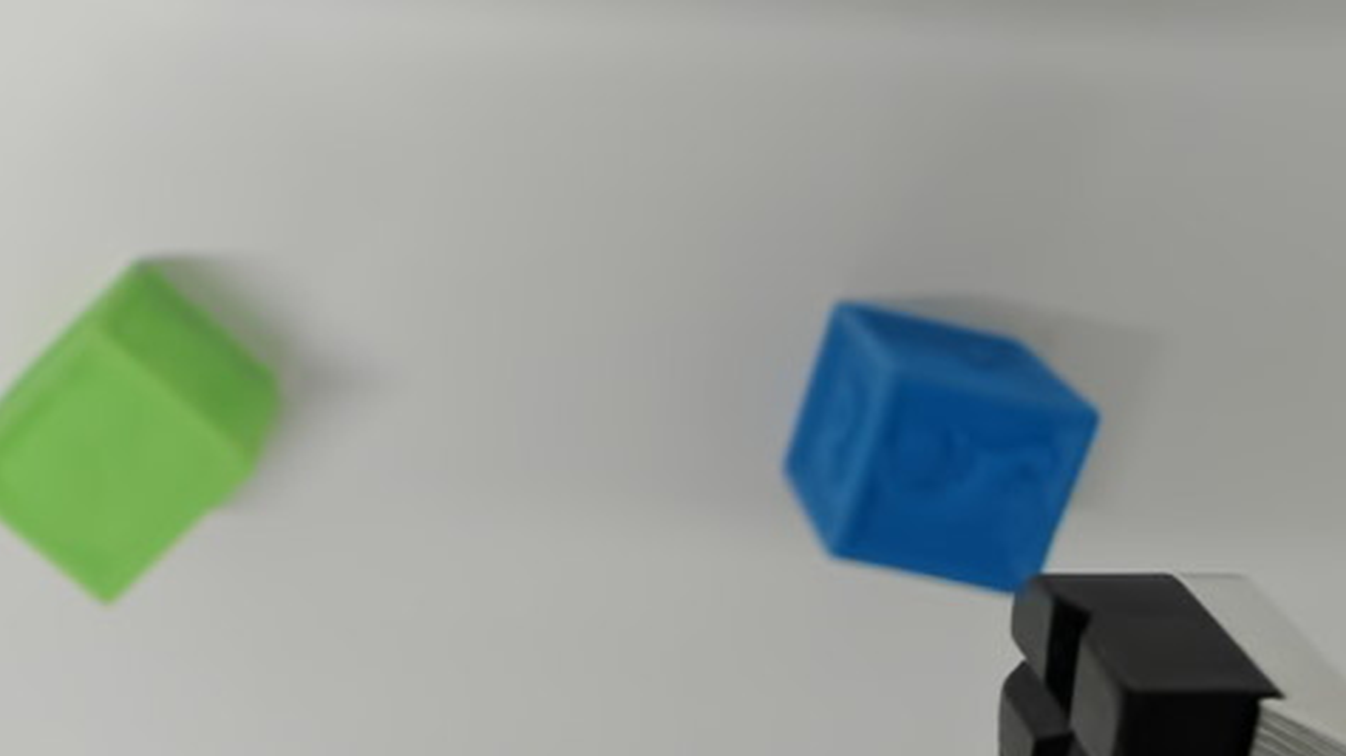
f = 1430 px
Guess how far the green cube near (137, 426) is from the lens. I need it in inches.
14.0 in
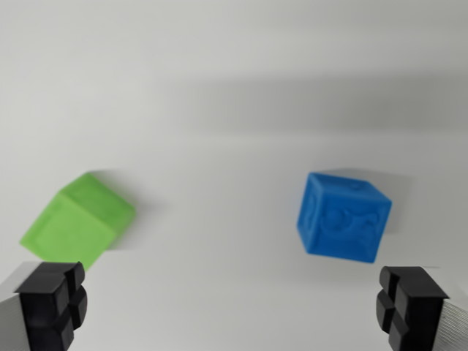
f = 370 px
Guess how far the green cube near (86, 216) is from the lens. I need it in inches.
11.1 in
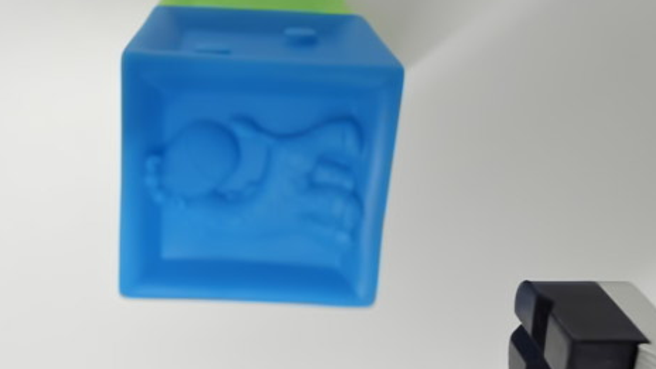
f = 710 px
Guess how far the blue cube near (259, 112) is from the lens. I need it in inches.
5.6 in
